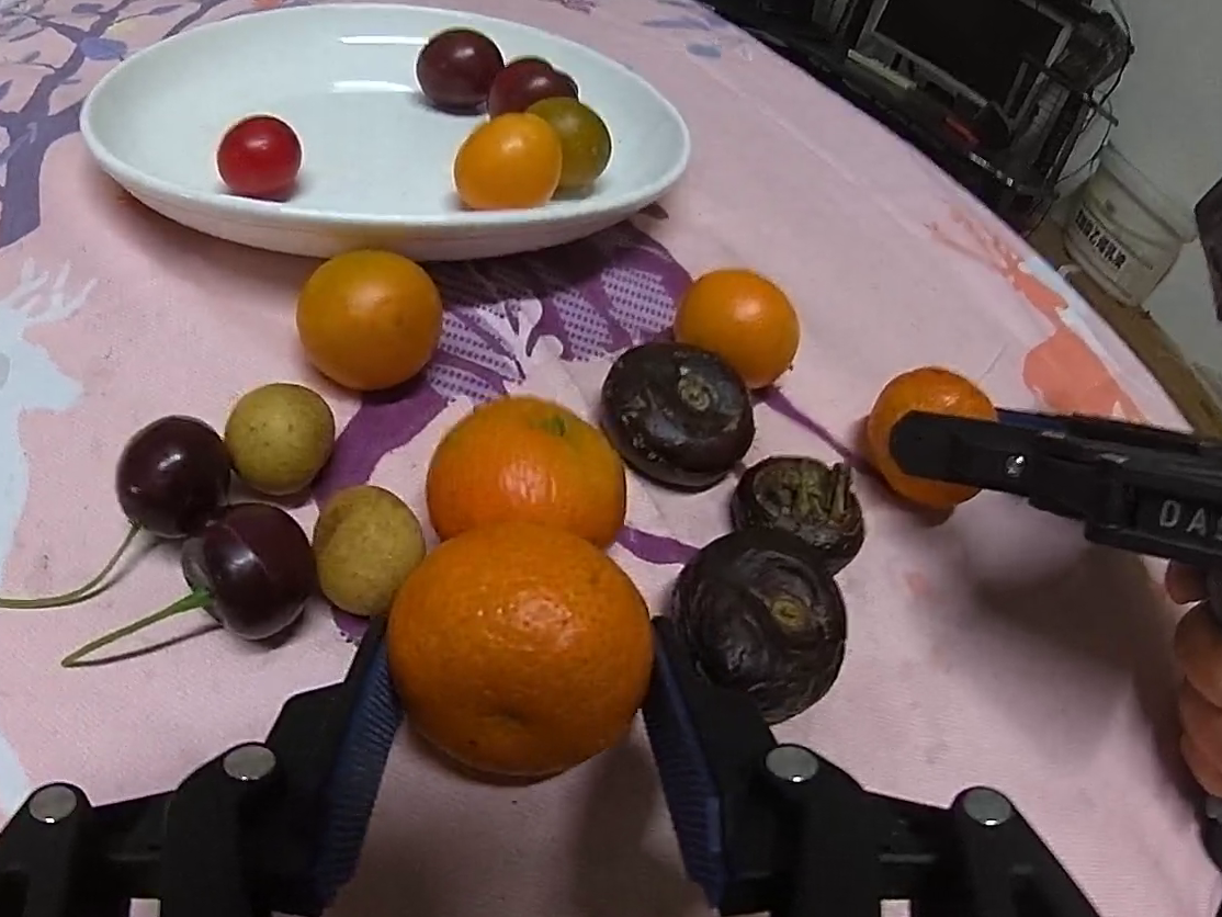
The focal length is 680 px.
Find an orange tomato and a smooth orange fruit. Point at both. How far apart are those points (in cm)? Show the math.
Orange tomato: at (507, 160), depth ≈ 20.7 cm
Smooth orange fruit: at (370, 319), depth ≈ 16.0 cm
Gap in the image plane ≈ 7.3 cm
Depth gap = 20.7 − 16.0 = 4.7 cm
Straight-line distance = √(gap in the image plane² + depth gap²) = √(7.3² + 4.7²) = 8.7 cm
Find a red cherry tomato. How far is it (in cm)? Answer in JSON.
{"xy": [260, 157], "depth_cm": 19.9}
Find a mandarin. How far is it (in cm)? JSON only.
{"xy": [520, 651], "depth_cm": 9.8}
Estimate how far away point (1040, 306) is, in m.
0.30
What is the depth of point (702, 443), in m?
0.17
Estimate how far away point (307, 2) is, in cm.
38.5
